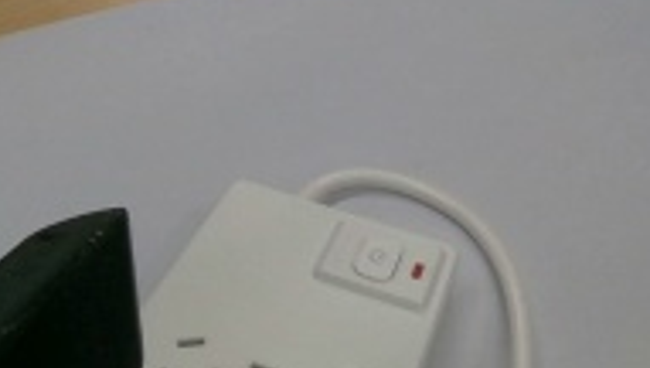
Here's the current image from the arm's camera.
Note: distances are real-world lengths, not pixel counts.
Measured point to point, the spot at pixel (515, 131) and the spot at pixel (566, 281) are 88 millimeters apart.
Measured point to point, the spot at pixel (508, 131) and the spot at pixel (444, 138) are 32 millimeters apart.
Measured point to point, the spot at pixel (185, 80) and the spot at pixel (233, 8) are 68 millimeters apart.
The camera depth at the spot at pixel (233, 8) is 400 millimeters.
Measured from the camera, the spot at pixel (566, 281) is 275 millimeters away.
